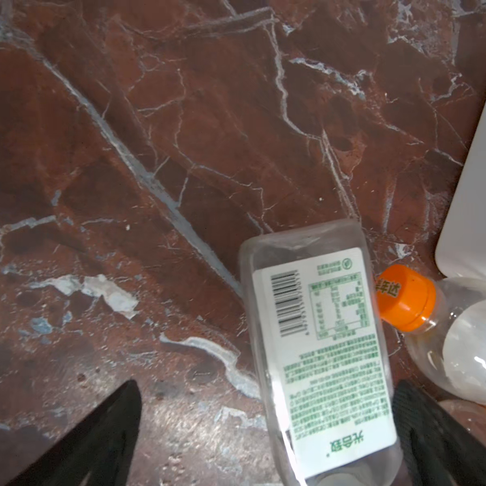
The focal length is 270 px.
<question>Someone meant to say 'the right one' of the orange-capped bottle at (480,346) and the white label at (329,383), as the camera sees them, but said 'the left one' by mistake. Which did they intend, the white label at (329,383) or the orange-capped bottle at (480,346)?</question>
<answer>the orange-capped bottle</answer>
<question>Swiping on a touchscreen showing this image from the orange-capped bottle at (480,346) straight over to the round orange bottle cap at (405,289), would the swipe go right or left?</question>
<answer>left</answer>
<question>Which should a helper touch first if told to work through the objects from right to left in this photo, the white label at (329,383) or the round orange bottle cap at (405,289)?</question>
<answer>the round orange bottle cap</answer>
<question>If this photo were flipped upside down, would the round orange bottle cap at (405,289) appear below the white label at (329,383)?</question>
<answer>yes</answer>
